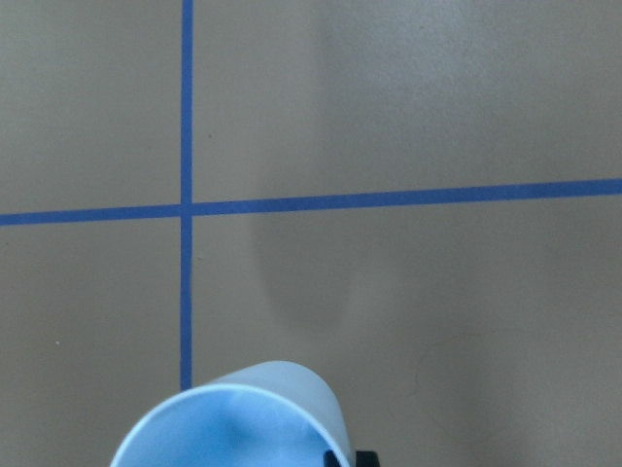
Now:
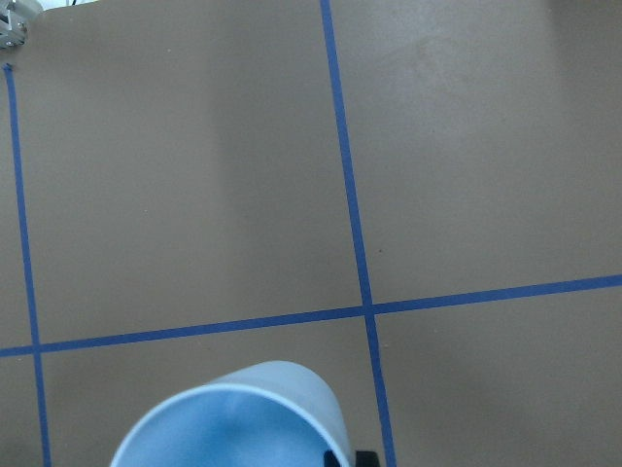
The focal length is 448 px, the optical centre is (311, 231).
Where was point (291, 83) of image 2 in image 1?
out of view
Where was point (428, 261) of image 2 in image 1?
[264, 153]
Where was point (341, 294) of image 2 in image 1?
[158, 187]
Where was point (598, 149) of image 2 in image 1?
[495, 18]
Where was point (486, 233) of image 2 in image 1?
[339, 121]
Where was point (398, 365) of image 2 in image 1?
[212, 282]
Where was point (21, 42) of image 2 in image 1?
out of view
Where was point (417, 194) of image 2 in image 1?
[263, 66]
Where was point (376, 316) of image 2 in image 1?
[194, 218]
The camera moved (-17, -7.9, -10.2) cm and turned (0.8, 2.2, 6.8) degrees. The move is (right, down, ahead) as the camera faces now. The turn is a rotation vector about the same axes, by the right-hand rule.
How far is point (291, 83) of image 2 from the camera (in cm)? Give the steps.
In image 1: out of view, so can't triangulate
Depth ~ 48.0 cm
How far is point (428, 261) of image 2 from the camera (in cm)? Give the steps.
In image 1: (264, 153)
Lens distortion: small
With the camera's turn undone = (264, 153) rotated by (-0.8, -2.2, -6.8) degrees = (238, 166)
Disparity in x = 238 - 428 = -190 px
Pixels from centre = 238 - 311 = -73 px
Depth = (focal length * move right - pixels from centre * move ahead) / disparity = (448 * (-17) - (-73) * (-10.2)) / (-190) = (-7616 - 744.6) / (-190) = -8360.6 / (-190) = 44.0 cm
